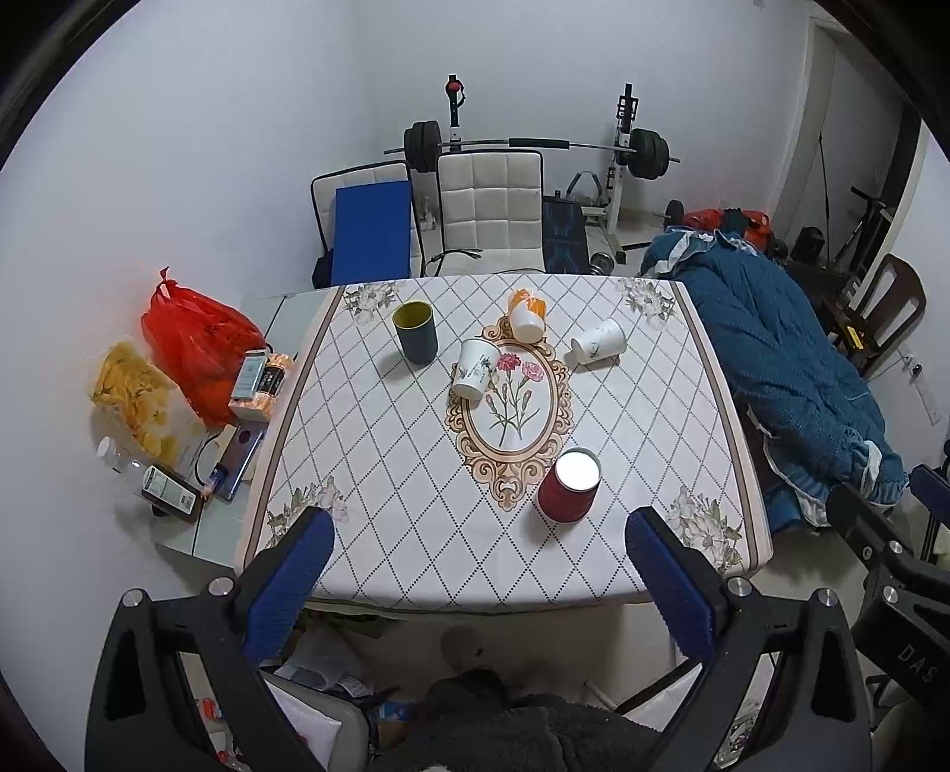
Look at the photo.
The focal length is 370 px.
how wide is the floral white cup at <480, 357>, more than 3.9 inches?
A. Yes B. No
B
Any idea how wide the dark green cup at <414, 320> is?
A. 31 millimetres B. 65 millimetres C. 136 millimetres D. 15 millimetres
B
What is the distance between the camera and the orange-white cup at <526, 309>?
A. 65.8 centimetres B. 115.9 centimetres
A
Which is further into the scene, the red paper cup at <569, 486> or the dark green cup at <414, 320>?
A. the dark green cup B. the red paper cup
A
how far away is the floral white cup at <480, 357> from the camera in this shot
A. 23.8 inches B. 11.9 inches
A
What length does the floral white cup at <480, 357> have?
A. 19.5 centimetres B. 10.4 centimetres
B
